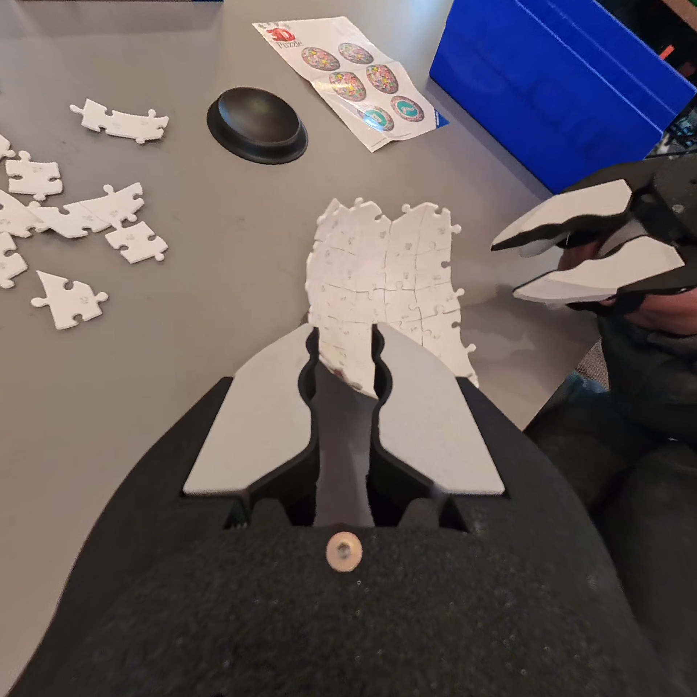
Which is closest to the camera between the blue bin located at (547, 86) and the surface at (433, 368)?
the surface at (433, 368)

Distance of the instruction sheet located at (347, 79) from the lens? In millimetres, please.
340 millimeters

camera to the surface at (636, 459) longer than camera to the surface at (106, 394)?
yes

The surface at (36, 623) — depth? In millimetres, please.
132 millimeters

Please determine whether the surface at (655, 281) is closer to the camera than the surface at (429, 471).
no

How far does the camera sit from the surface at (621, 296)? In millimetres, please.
186 millimeters

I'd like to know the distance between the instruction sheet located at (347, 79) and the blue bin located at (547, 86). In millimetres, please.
225 millimeters

